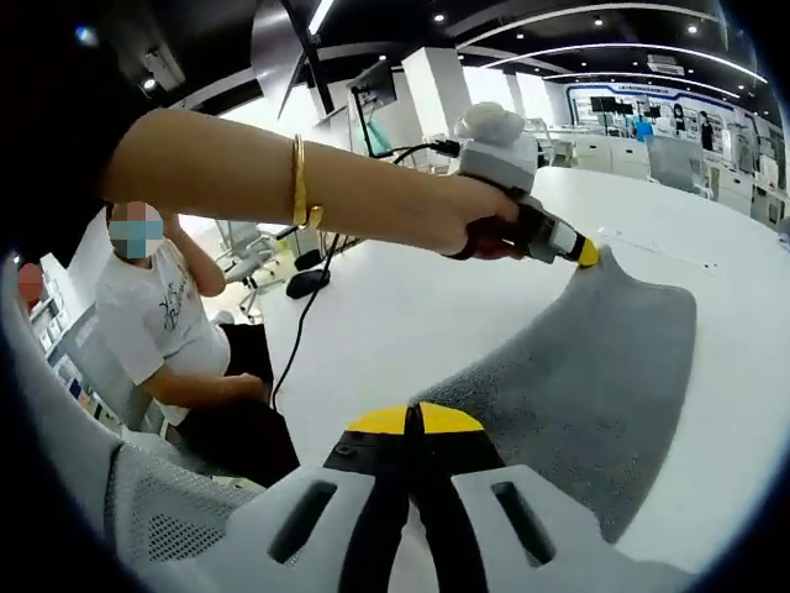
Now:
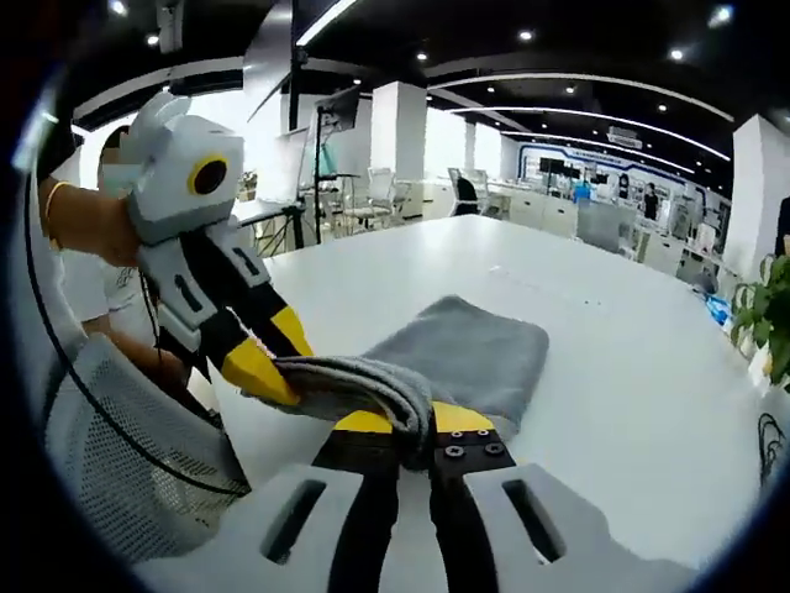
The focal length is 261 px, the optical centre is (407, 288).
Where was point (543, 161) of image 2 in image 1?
[594, 100]
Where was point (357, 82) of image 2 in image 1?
[382, 57]
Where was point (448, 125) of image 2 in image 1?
[488, 80]
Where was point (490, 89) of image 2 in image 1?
[519, 36]
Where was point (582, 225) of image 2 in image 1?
[653, 164]
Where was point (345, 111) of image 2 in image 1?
[381, 86]
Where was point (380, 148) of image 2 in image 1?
[428, 116]
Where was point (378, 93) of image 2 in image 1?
[408, 63]
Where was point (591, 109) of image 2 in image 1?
[626, 38]
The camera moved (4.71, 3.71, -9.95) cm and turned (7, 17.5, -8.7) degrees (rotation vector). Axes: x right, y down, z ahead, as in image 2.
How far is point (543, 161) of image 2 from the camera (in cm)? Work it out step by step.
Same point in image 1: (594, 100)
Lens distortion: too large to triangulate
Depth ≈ 483.8 cm
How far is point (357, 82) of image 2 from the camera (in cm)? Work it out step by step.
Same point in image 1: (382, 57)
Lens distortion: too large to triangulate
Depth ≈ 387.9 cm
